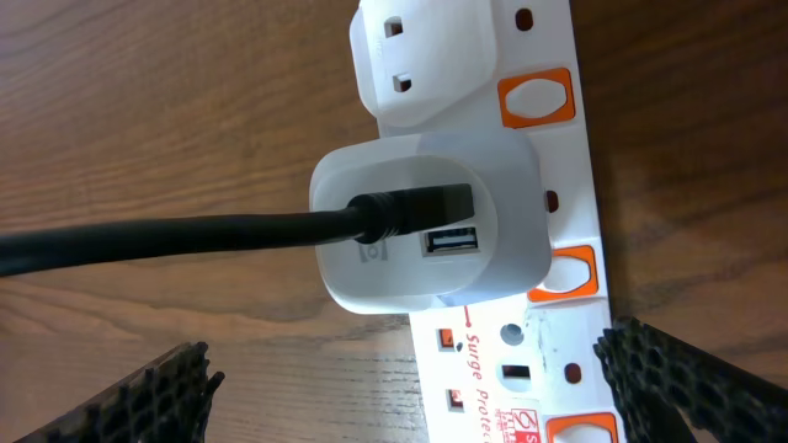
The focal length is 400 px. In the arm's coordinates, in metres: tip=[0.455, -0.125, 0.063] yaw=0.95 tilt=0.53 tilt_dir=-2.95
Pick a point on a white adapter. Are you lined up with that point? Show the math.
White adapter: at (477, 260)
Where the gripper would land: (446, 310)
Gap right in the picture ≈ 0.018 m
Gap up in the picture ≈ 0.025 m
Picture right, in the arm's axes = (cos(yaw), sin(yaw)) = (cos(0.95), sin(0.95)) = (0.582, 0.813)
Picture up, in the arm's axes = (-sin(yaw), cos(yaw)) = (-0.813, 0.582)
Move = gap right × picture right + gap up × picture up = 0.018 × (0.582, 0.813) + 0.025 × (-0.813, 0.582) = (-0.010, 0.029) m
New position = tip + move = (0.455, -0.125) + (-0.010, 0.029) = (0.445, -0.096) m
Length of the move = √((-0.010)² + 0.029²) = 0.031 m
Lined up (within 0.02 m)? 0.031 ≥ 0.02, so no
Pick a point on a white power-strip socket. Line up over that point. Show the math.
White power-strip socket: at (466, 62)
Where the gripper would land: (446, 310)
Gap right in the picture ≈ 0.008 m
Gap up in the picture ≈ 0.081 m
Picture right, in the arm's axes = (cos(yaw), sin(yaw)) = (cos(0.95), sin(0.95)) = (0.582, 0.813)
Picture up, in the arm's axes = (-sin(yaw), cos(yaw)) = (-0.813, 0.582)
Move = gap right × picture right + gap up × picture up = 0.008 × (0.582, 0.813) + 0.081 × (-0.813, 0.582) = (-0.061, 0.054) m
New position = tip + move = (0.455, -0.125) + (-0.061, 0.054) = (0.394, -0.071) m
Length of the move = √((-0.061)² + 0.054²) = 0.081 m
Already lined up (within 0.02 m)? 0.081 ≥ 0.02, so no
